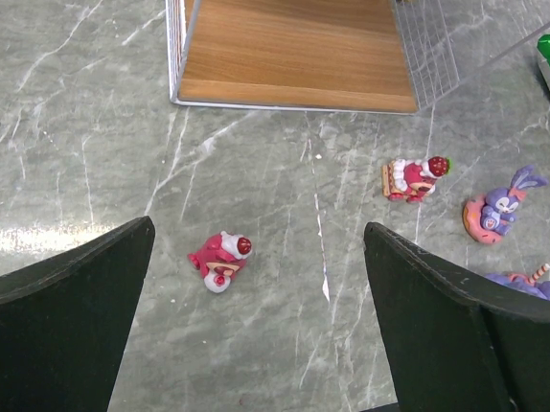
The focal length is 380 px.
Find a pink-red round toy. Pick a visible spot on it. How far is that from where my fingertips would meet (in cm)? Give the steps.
Where the fingertips would meet: at (256, 229), depth ≈ 14.9 cm
Pink-red round toy: at (222, 254), depth ≈ 29.2 cm
Ahead = object depth - fingertip depth = 29.2 - 14.9 = 14.3 cm
Right of the fingertips ≈ -3.2 cm
Down from the fingertips ≈ 3.7 cm
Distance = sqrt(ahead^2 + right^2 + down^2) = sqrt(14.3^2 + (-3.2)^2 + 3.7^2) = 15.1 cm
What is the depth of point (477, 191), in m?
0.484
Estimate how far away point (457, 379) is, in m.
0.074
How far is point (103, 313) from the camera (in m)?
0.108
